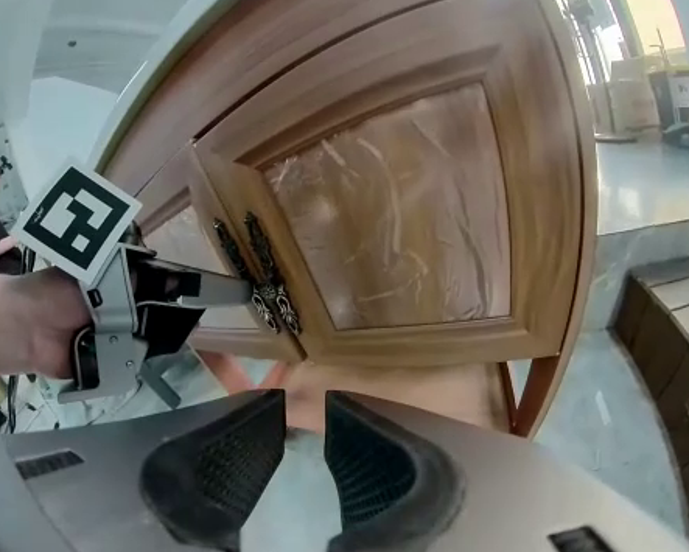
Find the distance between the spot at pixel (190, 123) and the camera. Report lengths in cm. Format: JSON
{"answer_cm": 16.6}
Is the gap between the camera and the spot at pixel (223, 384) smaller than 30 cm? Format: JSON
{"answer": false}
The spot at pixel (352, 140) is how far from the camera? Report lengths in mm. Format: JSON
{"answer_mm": 156}
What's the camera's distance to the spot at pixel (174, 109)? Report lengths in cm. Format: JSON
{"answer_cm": 16.0}
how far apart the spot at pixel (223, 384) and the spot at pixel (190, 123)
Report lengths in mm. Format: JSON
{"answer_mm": 504}
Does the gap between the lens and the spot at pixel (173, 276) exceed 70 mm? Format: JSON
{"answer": true}
